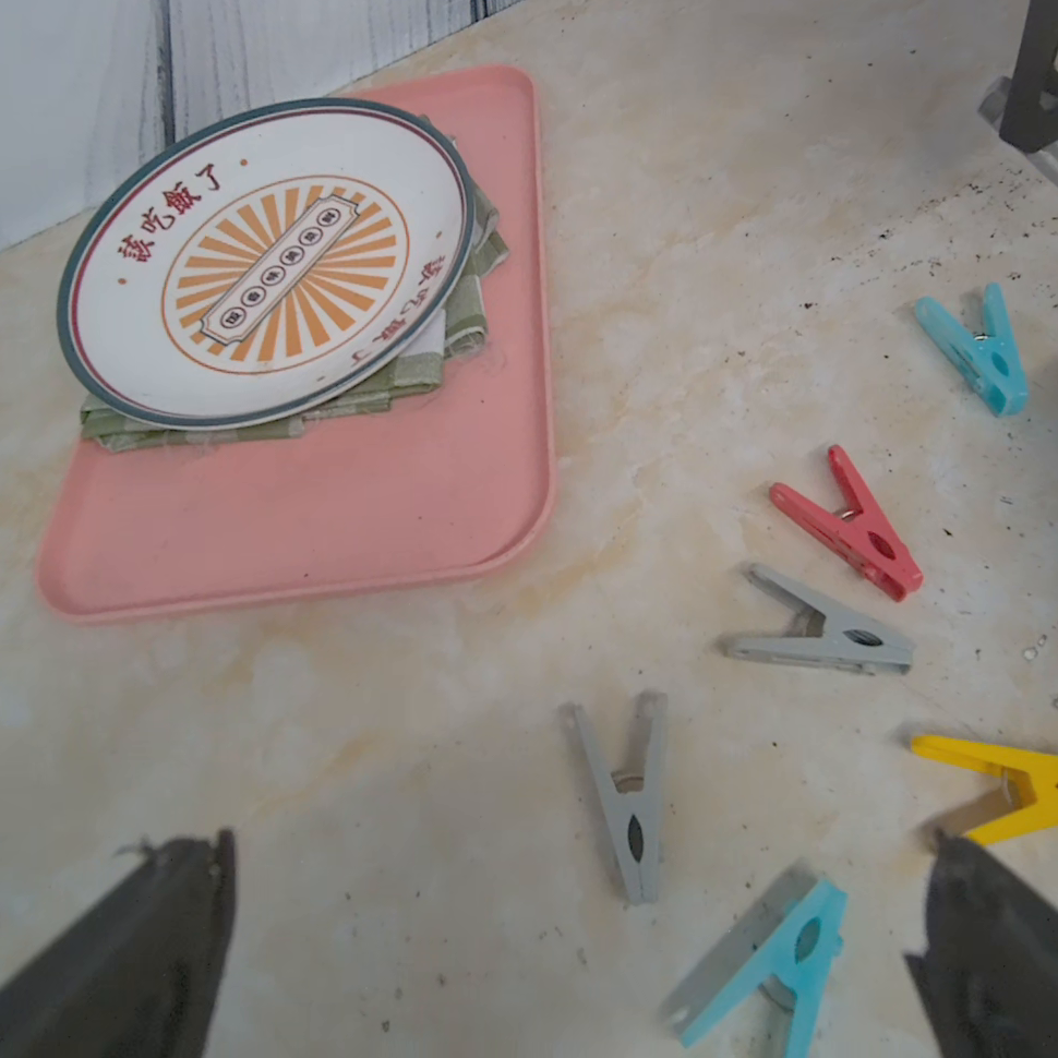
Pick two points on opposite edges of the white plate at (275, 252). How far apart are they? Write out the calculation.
Physical size ~ 19.5 cm
Opposite edges: (68, 363), (463, 166)
Apparent size = sqrt((463 - 68)**2 + (363 - 166)**2) = 441 px
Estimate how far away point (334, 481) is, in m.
0.305
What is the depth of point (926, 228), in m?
0.321
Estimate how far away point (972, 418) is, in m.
0.272
